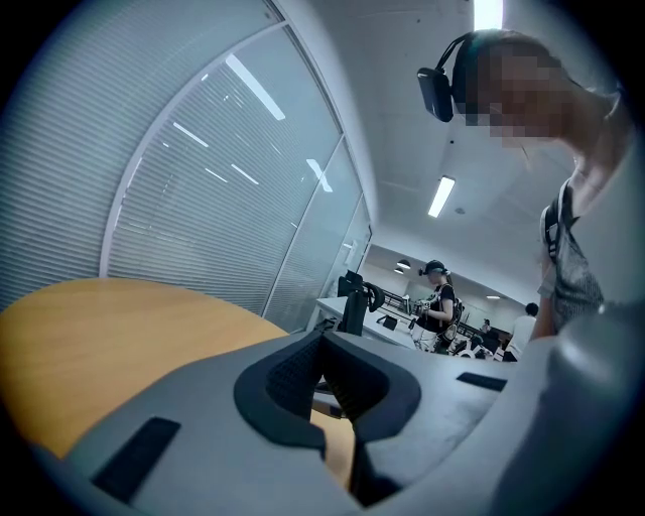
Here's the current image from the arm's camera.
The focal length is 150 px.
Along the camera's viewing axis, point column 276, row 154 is 0.816 meters out.
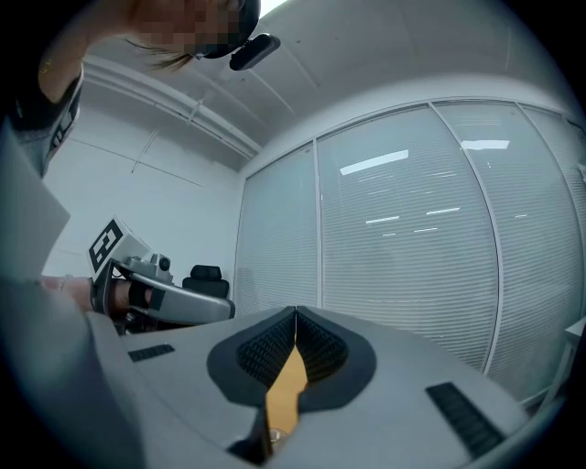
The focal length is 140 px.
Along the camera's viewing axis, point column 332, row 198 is 0.964 meters out.
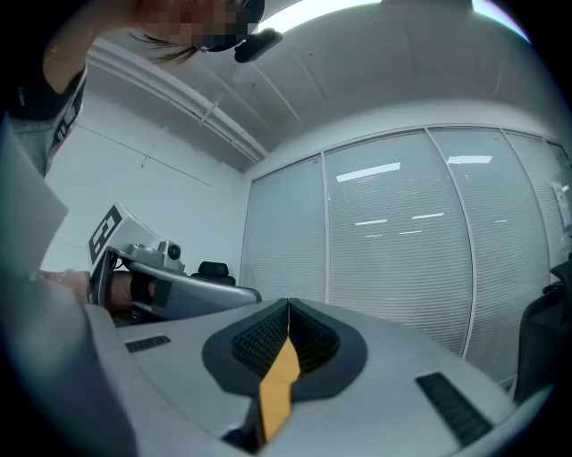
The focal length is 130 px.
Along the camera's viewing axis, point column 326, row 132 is 1.350 meters out.
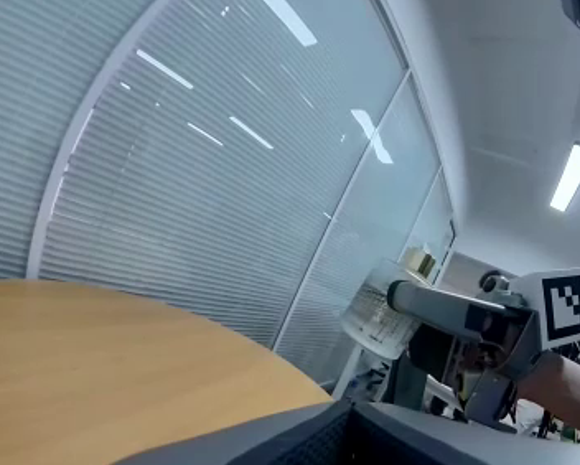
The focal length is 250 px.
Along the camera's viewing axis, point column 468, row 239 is 3.342 meters out.
